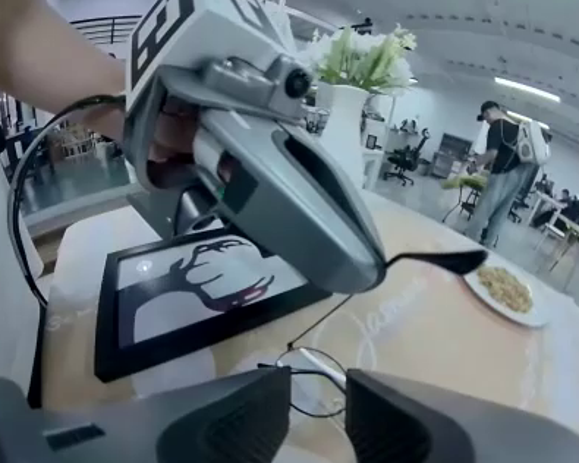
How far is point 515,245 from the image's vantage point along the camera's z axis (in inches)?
85.08

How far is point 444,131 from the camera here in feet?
12.39

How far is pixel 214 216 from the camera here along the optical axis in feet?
0.51

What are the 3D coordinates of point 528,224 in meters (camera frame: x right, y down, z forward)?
(4.747, -0.309, 2.941)

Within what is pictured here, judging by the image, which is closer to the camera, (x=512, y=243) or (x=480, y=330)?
(x=480, y=330)

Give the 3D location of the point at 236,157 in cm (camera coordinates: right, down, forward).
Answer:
(-2.6, -3.6, 10.7)

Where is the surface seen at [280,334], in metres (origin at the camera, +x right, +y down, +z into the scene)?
(-0.009, 0.082, 0.165)

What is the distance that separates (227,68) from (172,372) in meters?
0.20

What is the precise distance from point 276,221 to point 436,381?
0.553ft

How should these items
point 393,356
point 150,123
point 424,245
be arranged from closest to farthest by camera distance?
1. point 150,123
2. point 393,356
3. point 424,245

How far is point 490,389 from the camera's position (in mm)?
107

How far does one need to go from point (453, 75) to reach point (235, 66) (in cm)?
551.2

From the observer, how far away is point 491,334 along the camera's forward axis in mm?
156

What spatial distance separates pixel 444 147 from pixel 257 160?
5.26m

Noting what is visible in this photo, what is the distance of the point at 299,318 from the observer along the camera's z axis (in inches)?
7.13

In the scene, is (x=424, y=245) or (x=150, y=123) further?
(x=424, y=245)

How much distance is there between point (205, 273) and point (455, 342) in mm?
251

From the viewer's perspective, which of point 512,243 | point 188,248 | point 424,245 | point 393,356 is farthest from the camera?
point 512,243

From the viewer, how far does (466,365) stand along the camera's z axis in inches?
5.17

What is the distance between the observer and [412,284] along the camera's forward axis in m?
0.23

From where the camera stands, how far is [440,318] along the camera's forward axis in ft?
0.59

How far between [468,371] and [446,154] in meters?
5.18

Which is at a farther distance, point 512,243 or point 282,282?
point 512,243
